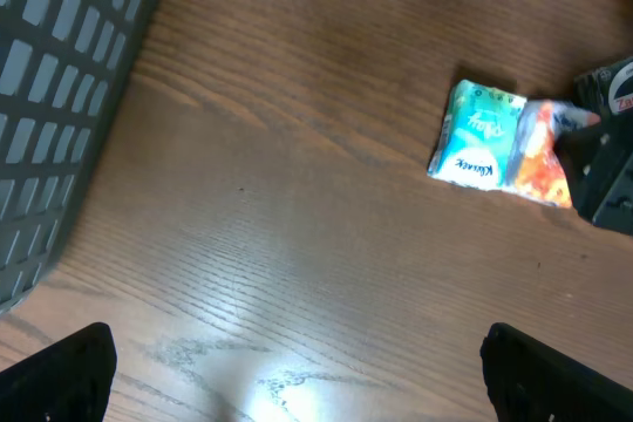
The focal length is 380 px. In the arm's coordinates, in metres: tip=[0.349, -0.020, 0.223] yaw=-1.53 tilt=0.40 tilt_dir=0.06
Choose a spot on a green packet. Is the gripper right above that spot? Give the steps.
Green packet: pixel (477, 135)
Spot straight below the gripper: (296, 235)
Error right in the image ≈ 0.134 m
Error up in the image ≈ 0.082 m
Image right, in the arm's axes = (cos(yaw), sin(yaw)) = (cos(-1.53), sin(-1.53)) = (0.041, -0.999)
Image up, in the arm's axes = (-sin(yaw), cos(yaw)) = (0.999, 0.041)
Move = error right × image right + error up × image up = 0.134 × (0.041, -0.999) + 0.082 × (0.999, 0.041) = (0.087, -0.131) m
Target = tip + move = (0.349, -0.020) + (0.087, -0.131) = (0.436, -0.151) m
Length of the move = √(0.087² + (-0.131)²) = 0.157 m
Lined up (within 0.02 m)? 0.157 ≥ 0.02, so no
